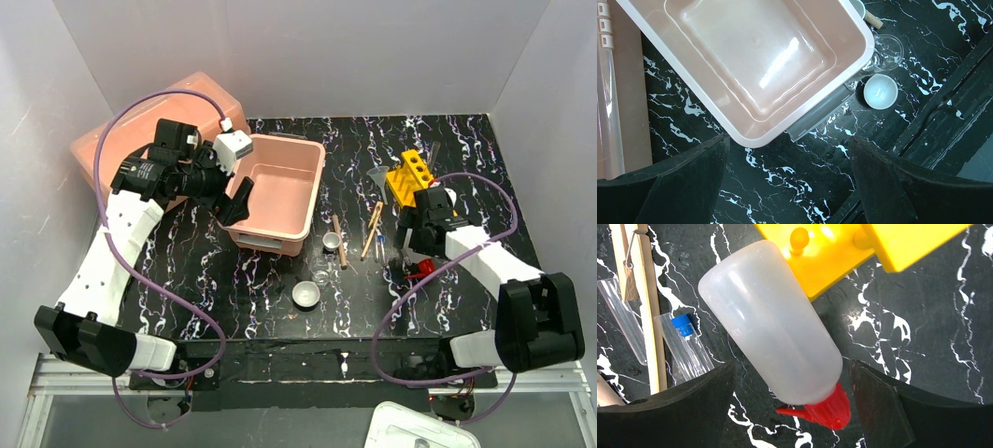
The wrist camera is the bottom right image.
Straight-line range from the fingertips to the wooden sticks at <643, 308>: 12.0 cm.
The arm's lateral step to align the jaws with the white squeeze bottle at <770, 326> is 0.6 cm left.
The scene depth at the white squeeze bottle at <770, 326> is 11.4 cm.
